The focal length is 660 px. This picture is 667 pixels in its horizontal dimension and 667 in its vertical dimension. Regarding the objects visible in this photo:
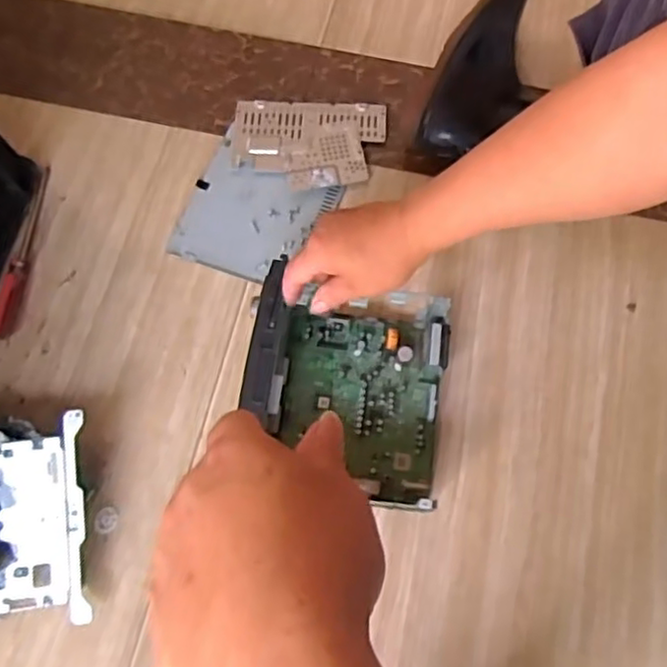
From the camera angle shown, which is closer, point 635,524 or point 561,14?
point 635,524

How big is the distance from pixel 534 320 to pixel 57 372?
19.59 inches

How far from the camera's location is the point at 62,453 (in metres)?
0.64

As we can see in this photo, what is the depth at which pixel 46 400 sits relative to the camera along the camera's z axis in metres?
0.72

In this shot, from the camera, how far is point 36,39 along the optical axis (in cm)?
84.5

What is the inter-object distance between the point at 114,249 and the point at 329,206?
0.24 meters

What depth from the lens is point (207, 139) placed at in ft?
2.56

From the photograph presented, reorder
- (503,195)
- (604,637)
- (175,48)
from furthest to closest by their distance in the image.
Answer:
(175,48) → (604,637) → (503,195)

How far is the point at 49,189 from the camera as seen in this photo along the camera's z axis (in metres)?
0.79

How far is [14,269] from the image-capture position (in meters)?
0.74

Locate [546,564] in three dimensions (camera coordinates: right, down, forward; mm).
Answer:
(198, 208, 631)

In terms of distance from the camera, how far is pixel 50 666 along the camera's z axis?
670mm

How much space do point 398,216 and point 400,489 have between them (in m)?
0.28

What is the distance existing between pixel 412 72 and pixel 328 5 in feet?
0.47

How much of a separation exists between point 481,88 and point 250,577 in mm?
632

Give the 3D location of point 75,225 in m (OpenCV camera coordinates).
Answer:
(-0.290, -0.128, 0.774)

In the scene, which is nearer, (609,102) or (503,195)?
(609,102)

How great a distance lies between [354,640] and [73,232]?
67.6 cm

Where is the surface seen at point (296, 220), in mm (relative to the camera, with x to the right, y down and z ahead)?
(-40, -131, 744)

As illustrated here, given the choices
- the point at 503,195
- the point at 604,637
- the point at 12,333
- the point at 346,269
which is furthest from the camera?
the point at 12,333

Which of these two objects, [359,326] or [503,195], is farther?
[359,326]

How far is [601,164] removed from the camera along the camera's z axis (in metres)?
0.37

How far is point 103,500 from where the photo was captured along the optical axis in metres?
0.69
